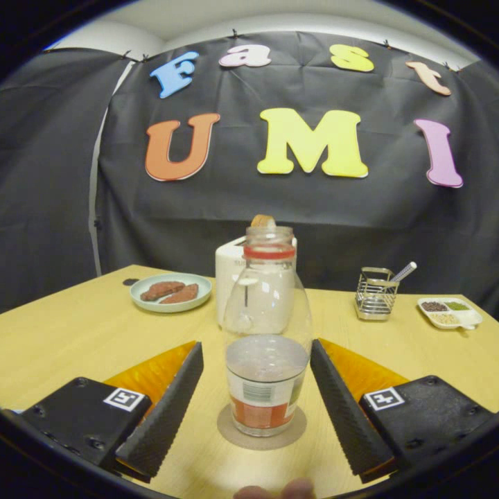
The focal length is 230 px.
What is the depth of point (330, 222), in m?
0.616
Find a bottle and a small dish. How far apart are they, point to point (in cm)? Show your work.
Bottle: pixel (266, 324), depth ~ 11.9 cm
Small dish: pixel (186, 278), depth ~ 55.8 cm
Offset in the image plane ~ 18.5 cm
Depth offset = 55.8 - 11.9 = 43.9 cm
Total distance = sqrt(offset in the image plane**2 + depth offset**2) = sqrt(18.5**2 + 43.9**2) = 47.6 cm
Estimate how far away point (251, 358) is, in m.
0.118
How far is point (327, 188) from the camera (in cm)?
61.1
